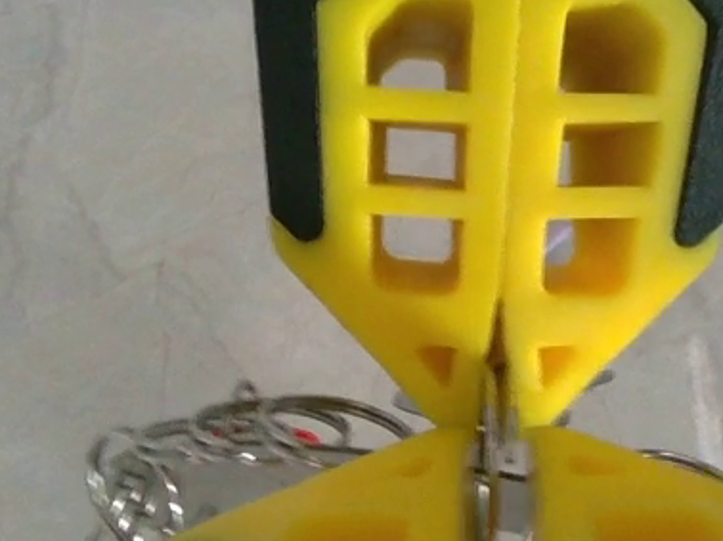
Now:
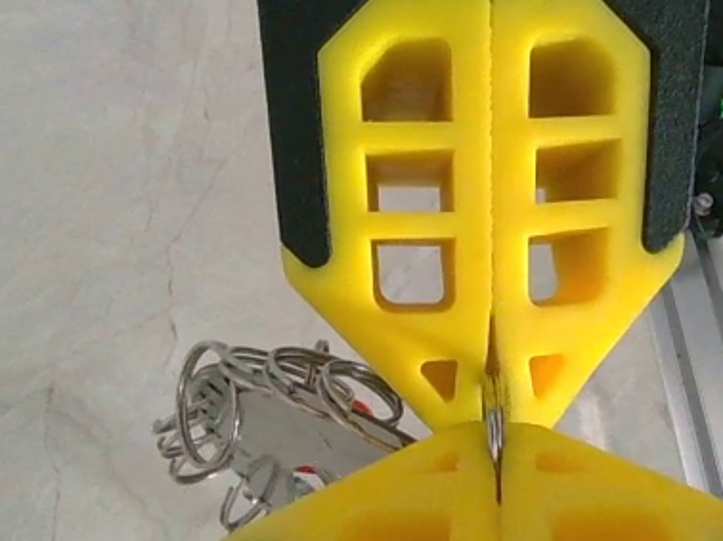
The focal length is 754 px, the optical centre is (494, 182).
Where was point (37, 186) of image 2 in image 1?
[151, 83]
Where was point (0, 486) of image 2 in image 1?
[117, 346]
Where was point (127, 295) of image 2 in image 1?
[231, 183]
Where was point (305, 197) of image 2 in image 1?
moved
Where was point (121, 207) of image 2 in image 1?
[227, 103]
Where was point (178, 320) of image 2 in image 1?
hidden
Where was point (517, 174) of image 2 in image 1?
moved
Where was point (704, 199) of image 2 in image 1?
out of view
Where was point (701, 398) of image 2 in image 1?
out of view
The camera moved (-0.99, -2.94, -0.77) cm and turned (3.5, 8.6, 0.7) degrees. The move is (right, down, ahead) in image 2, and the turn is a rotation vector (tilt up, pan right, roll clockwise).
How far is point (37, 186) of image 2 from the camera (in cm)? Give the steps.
In image 1: (151, 83)
Lens distortion: small
With the camera's turn undone = (151, 83) rotated by (-3.5, -8.6, -0.7) degrees = (5, 128)
Shift in y = 128 - 186 = -58 px
Pixels from centre = 128 - 182 = -54 px
Depth = (focal length * move down - pixels from centre * move ahead) / shift = (754 * (-2.94) - (-54) * (-0.77)) / (-58) = (-2216.76 - 41.58) / (-58) = -2258.34 / (-58) = 38.9 cm
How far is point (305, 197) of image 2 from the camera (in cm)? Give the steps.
In image 1: it moved, so can't triangulate
Estimated depth: about 8.6 cm
